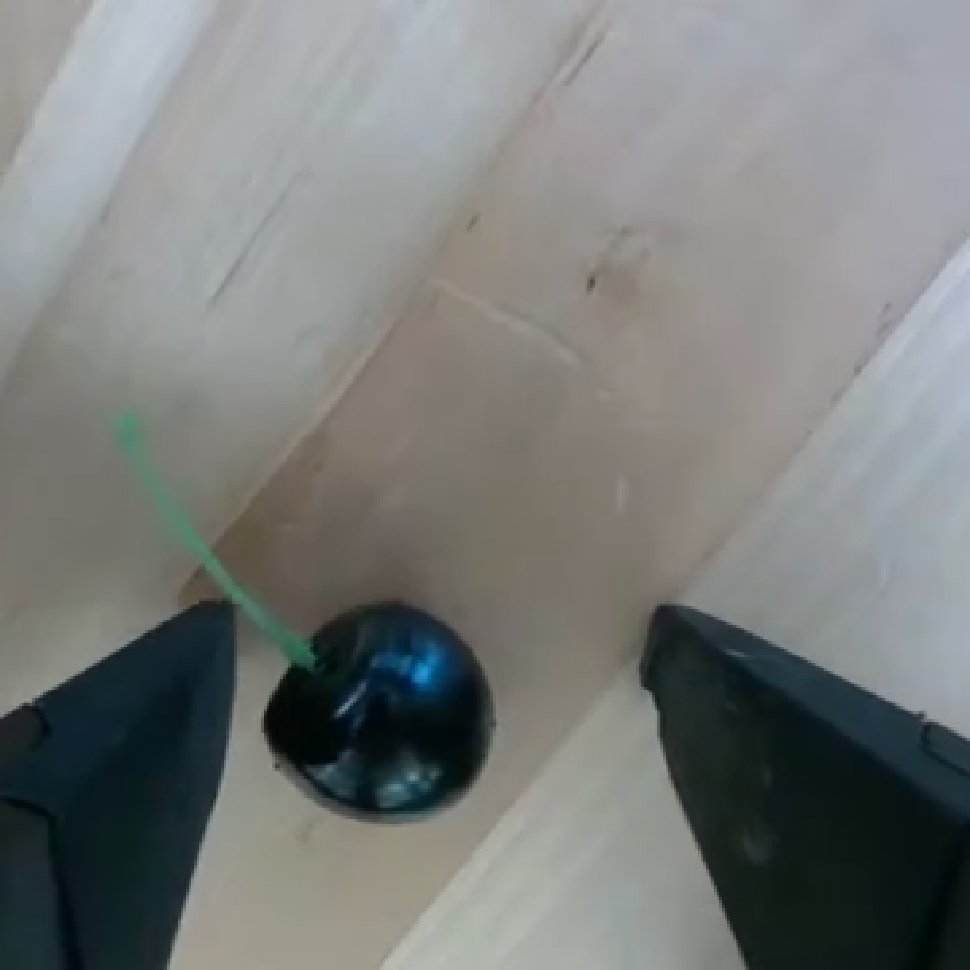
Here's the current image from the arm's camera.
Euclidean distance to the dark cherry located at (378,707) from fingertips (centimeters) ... 2
